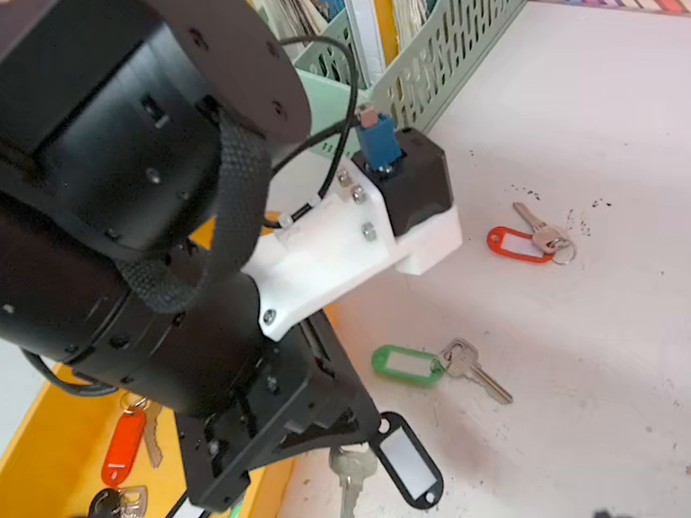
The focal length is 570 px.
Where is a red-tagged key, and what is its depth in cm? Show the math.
Position in the image: (515, 245)
Endpoints: (488, 235), (553, 257)
Size in pixels = √((553 - 488)² + (257 - 235)²) = 69 px
Physical size ≈ 4.8 cm
Depth = focal length · physical size / size in pixels = 570 · 4.8 / 69 = 39.7 cm
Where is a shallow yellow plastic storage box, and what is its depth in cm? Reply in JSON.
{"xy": [42, 488], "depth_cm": 35.6}
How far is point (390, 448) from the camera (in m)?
0.288
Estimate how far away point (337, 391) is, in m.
0.215
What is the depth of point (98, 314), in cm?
18.1
